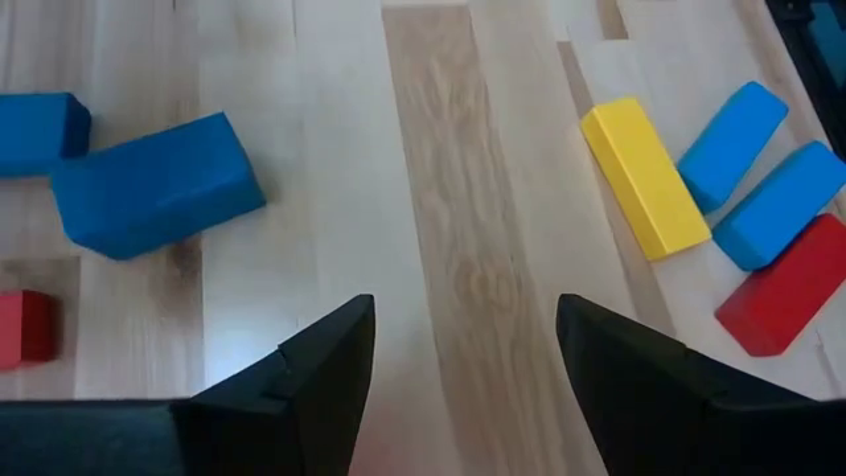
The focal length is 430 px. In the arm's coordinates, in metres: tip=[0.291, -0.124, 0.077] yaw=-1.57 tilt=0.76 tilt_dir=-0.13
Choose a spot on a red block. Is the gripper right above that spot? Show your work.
Red block: pixel (28, 306)
Where the gripper would land: (433, 355)
Offset right in the image ≈ -0.141 m
Offset up in the image ≈ 0.012 m
Image right, in the arm's axes = (cos(yaw), sin(yaw)) = (cos(-1.57), sin(-1.57)) = (0.001, -1.000)
Image up, in the arm's axes = (-sin(yaw), cos(yaw)) = (1.000, 0.001)
Move = offset right · image right + offset up · image up = -0.141 · (0.001, -1.000) + 0.012 · (1.000, 0.001) = (0.012, 0.141) m
New position = tip + move = (0.291, -0.124) + (0.012, 0.141) = (0.303, 0.017) m
Length of the move = √(0.012² + 0.141²) = 0.142 m
Lined up (within 0.02 m)? 0.142 ≥ 0.02, so no
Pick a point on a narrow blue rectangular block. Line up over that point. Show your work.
Narrow blue rectangular block: pixel (718, 159)
Where the gripper would land: (433, 355)
Offset right in the image ≈ 0.133 m
Offset up in the image ≈ 0.088 m
Image right, in the arm's axes = (cos(yaw), sin(yaw)) = (cos(-1.57), sin(-1.57)) = (0.001, -1.000)
Image up, in the arm's axes = (-sin(yaw), cos(yaw)) = (1.000, 0.001)
Move = offset right · image right + offset up · image up = 0.133 · (0.001, -1.000) + 0.088 · (1.000, 0.001) = (0.088, -0.133) m
New position = tip + move = (0.291, -0.124) + (0.088, -0.133) = (0.379, -0.257) m
Length of the move = √(0.088² + (-0.133)²) = 0.159 m
Lined up before the move (within 0.02 m)? 0.159 ≥ 0.02, so no
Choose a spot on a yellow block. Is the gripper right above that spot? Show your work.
Yellow block: pixel (629, 152)
Where the gripper would land: (433, 355)
Offset right in the image ≈ 0.087 m
Offset up in the image ≈ 0.087 m
Image right, in the arm's axes = (cos(yaw), sin(yaw)) = (cos(-1.57), sin(-1.57)) = (0.001, -1.000)
Image up, in the arm's axes = (-sin(yaw), cos(yaw)) = (1.000, 0.001)
Move = offset right · image right + offset up · image up = 0.087 · (0.001, -1.000) + 0.087 · (1.000, 0.001) = (0.087, -0.087) m
New position = tip + move = (0.291, -0.124) + (0.087, -0.087) = (0.378, -0.211) m
Length of the move = √(0.087² + (-0.087)²) = 0.123 m
Lined up (within 0.02 m)? 0.123 ≥ 0.02, so no
